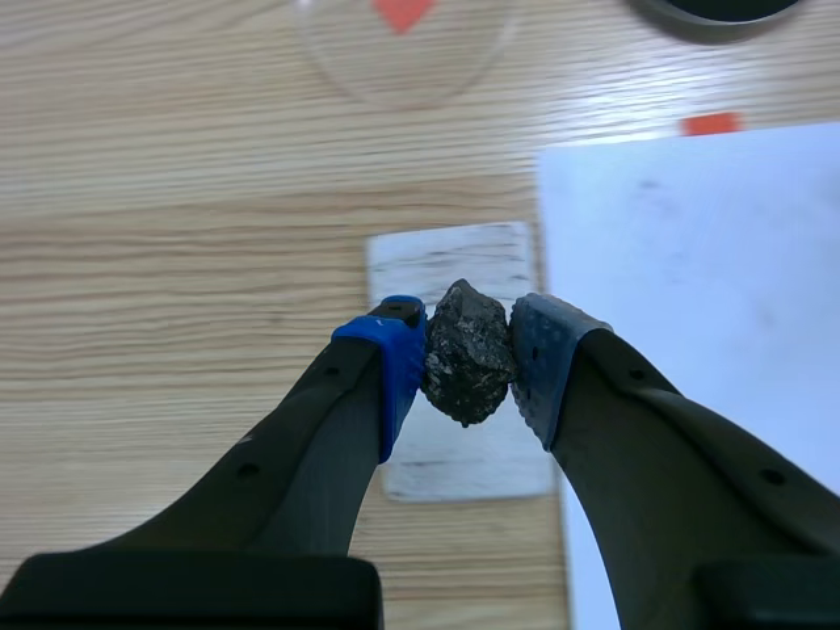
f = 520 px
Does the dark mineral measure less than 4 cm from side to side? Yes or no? yes
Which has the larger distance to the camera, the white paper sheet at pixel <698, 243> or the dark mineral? the white paper sheet
